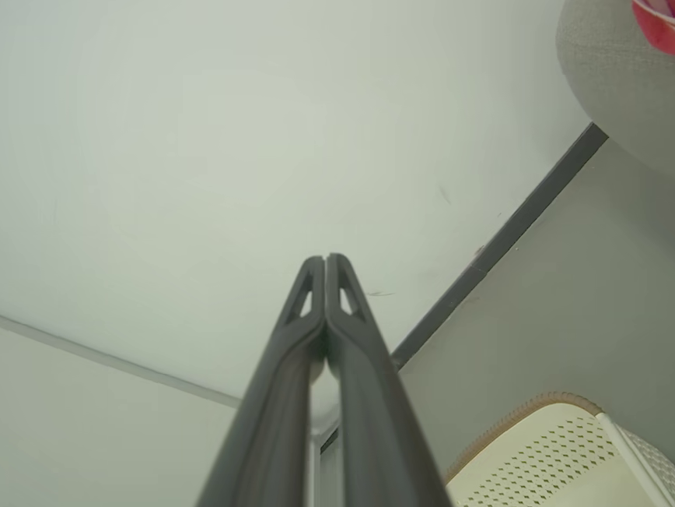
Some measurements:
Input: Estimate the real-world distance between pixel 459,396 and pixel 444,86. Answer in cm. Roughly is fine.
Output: approx. 60 centimetres
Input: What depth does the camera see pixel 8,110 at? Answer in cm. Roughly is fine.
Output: approx. 66 centimetres
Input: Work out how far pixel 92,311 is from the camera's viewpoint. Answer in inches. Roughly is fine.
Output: approx. 35 inches
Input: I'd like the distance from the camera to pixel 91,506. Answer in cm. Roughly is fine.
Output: approx. 73 centimetres
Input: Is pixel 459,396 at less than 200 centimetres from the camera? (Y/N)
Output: Y
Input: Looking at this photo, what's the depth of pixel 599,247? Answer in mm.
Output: approx. 688 millimetres
